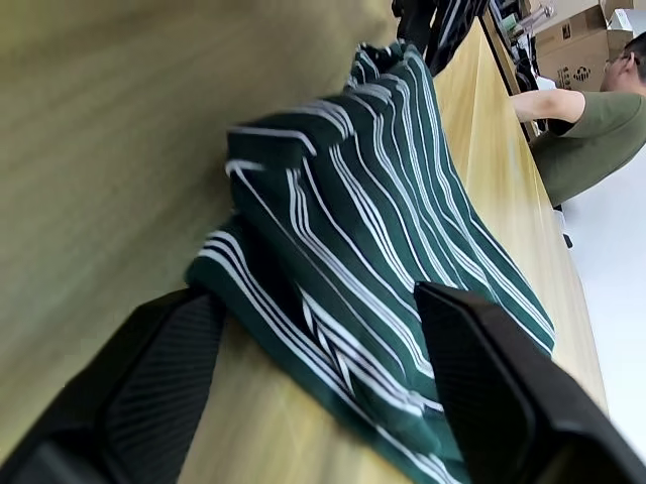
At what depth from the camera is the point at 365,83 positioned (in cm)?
19.2

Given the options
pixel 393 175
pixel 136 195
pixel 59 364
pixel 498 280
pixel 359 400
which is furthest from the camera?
pixel 498 280

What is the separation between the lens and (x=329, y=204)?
0.13 metres

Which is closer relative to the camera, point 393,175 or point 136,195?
point 136,195

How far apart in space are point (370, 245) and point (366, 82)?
0.385ft

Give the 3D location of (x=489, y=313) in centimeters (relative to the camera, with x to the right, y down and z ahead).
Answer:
(3.7, 1.2, 6.9)

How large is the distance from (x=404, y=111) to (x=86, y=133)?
18.3cm

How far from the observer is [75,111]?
0.08m

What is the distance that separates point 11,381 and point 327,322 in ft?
0.27

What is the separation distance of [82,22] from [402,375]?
0.17 metres

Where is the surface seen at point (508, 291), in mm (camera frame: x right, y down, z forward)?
(158, 27, 264)

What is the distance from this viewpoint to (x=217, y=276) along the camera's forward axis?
0.09 meters

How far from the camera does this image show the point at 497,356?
0.06 m

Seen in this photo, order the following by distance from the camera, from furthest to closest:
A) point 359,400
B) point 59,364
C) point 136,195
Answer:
point 359,400
point 136,195
point 59,364

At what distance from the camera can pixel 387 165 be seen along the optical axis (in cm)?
17.6

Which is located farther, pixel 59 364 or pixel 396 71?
pixel 396 71

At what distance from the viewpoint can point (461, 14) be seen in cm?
22.5

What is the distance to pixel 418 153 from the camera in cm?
21.5

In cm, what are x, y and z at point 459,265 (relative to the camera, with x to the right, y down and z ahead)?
(9.8, 0.4, 22.2)

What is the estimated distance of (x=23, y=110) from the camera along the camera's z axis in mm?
73

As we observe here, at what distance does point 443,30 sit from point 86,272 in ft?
0.89

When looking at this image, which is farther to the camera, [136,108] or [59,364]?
[136,108]

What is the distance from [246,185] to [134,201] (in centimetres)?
3.3
